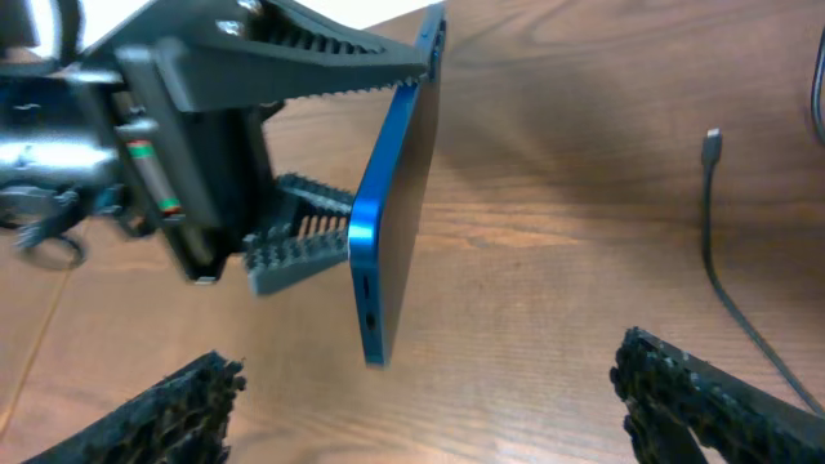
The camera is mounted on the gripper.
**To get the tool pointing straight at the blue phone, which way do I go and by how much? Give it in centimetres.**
0.7 centimeters left; 2.5 centimeters up

